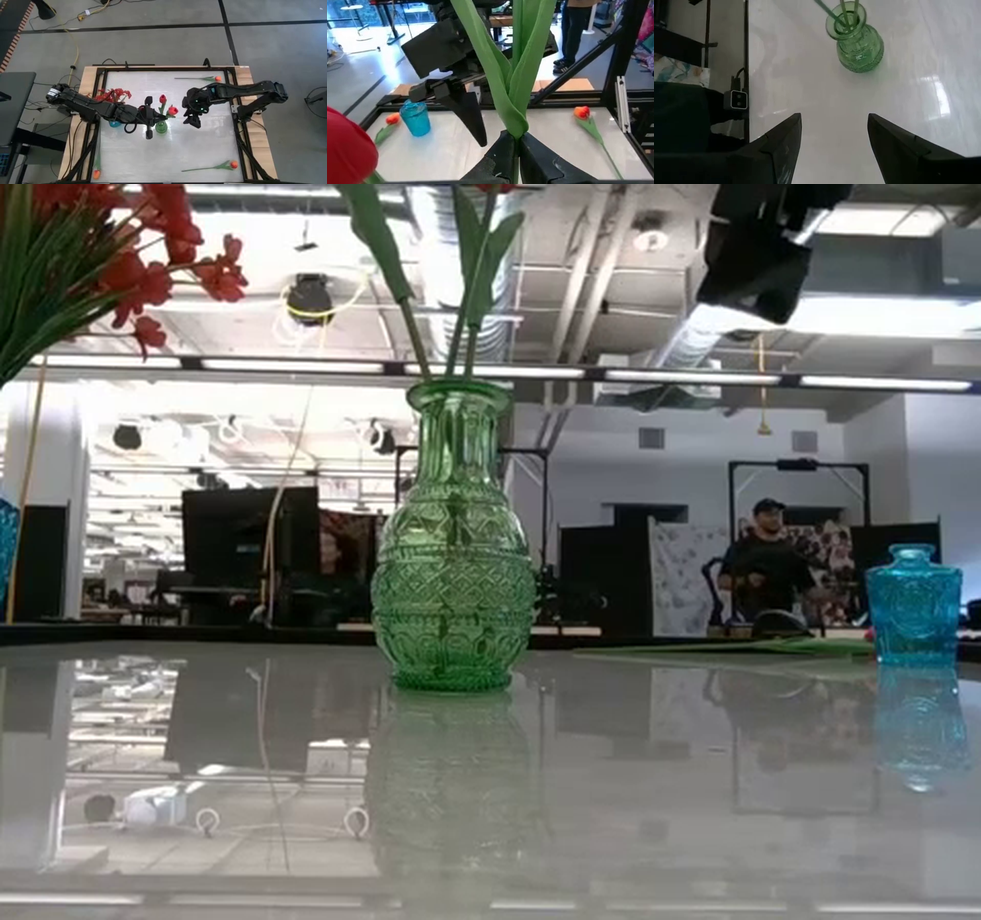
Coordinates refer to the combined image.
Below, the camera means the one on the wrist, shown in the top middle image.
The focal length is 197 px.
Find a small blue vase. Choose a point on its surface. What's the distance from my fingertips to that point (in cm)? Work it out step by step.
Where the fingertips would meet: pixel (516, 141), depth ≈ 11.0 cm
Small blue vase: pixel (415, 117), depth ≈ 50.8 cm
Ahead = object depth − fingertip depth = 50.8 − 11.0 = 39.8 cm
Right of the fingertips ≈ -22.6 cm
Down from the fingertips ≈ 0.8 cm
Total distance = √(ahead² + right² + down²) = √(39.8² + (-22.6)² + 0.8²) = 45.8 cm
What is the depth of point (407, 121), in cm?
51.2
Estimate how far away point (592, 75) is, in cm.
254.6
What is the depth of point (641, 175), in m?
0.402
